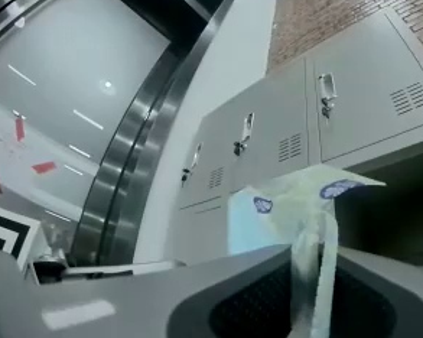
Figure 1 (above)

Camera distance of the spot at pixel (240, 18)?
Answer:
Approx. 168.7 cm
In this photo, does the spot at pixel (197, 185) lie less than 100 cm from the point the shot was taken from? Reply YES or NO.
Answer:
YES
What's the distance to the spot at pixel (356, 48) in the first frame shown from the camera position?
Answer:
Approx. 42.6 cm
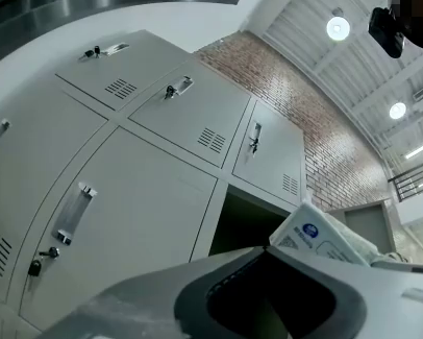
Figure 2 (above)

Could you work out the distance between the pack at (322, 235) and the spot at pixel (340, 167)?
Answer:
Approx. 201.8 cm
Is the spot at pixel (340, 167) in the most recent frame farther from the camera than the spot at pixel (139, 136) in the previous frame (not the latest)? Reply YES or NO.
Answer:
YES
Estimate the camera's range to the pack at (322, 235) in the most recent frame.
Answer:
Approx. 12.5 cm
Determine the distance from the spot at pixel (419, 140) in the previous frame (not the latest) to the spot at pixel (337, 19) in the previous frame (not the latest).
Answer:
Approx. 148.7 cm
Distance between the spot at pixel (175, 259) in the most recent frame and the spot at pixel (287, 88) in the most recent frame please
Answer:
Approx. 239.6 cm
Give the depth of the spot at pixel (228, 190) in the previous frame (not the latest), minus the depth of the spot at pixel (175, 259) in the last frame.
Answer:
35.6 cm
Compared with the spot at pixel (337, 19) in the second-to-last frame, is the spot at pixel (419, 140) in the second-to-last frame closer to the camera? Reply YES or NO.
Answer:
YES
